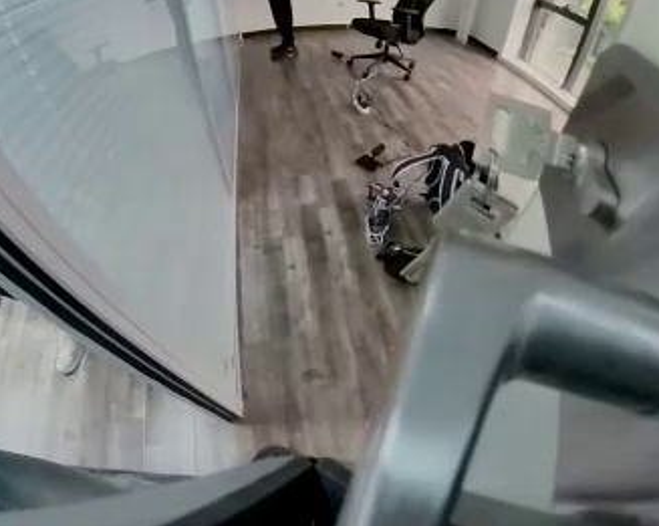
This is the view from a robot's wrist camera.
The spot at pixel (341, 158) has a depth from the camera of 6 ft.
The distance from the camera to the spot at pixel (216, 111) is 5 ft.
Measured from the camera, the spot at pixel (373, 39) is 11 ft away.
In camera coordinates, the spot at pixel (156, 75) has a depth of 2 ft.
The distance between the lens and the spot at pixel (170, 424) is 3 ft.
